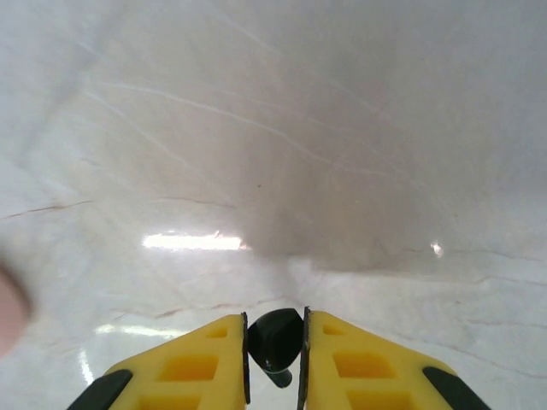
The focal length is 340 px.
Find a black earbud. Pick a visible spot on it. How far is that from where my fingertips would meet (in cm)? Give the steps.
Where the fingertips would meet: at (274, 332), depth ~ 9.3 cm
Black earbud: at (275, 342), depth ~ 8.3 cm
Ahead = object depth - fingertip depth = 8.3 - 9.3 = -1.0 cm
Right of the fingertips ~ 0.0 cm
Down from the fingertips ~ -0.2 cm
Distance = sqrt(ahead**2 + right**2 + down**2) = sqrt((-1.0)**2 + 0.0**2 + (-0.2)**2) = 1.0 cm
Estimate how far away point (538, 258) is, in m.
0.093
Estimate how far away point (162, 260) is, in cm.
11.6
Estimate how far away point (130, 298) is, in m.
0.126
